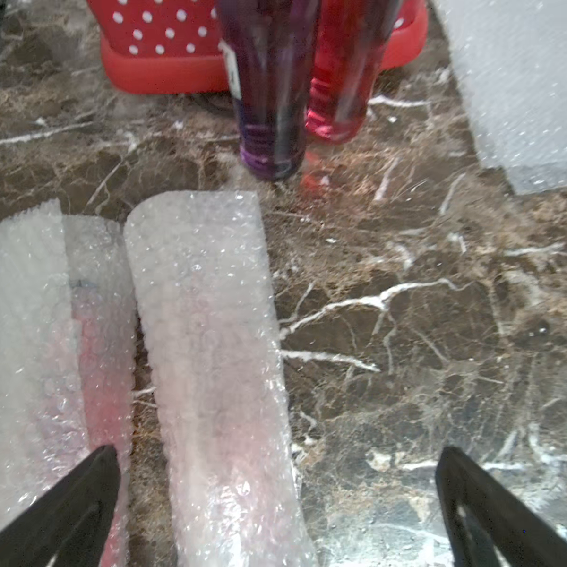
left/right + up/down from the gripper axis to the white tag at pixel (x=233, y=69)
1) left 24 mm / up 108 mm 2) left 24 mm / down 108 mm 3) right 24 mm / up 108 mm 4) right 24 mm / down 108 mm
1

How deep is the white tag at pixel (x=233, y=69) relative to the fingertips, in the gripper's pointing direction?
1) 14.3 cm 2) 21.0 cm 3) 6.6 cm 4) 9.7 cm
1

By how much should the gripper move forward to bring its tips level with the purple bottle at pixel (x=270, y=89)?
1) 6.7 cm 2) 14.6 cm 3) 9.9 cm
2

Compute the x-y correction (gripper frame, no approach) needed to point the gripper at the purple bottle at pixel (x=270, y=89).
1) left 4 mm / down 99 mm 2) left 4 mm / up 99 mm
2

